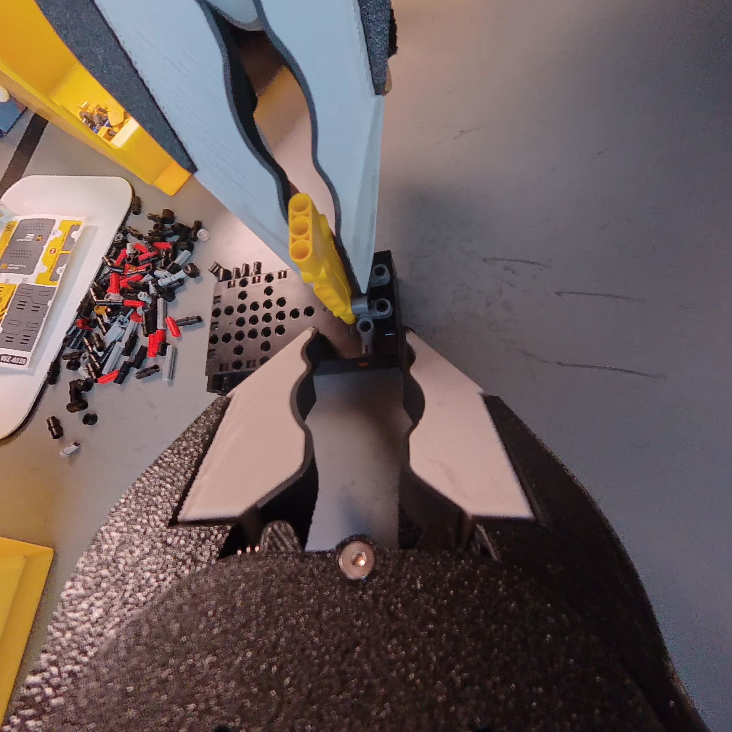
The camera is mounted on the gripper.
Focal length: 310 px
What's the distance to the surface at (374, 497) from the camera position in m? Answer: About 0.151 m
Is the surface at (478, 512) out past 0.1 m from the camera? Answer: No
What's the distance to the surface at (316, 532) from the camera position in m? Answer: About 0.152 m
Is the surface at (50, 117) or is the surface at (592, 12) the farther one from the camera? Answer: The surface at (50, 117)
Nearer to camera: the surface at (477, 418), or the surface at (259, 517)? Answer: The surface at (259, 517)
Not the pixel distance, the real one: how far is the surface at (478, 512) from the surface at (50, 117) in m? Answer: About 0.406 m
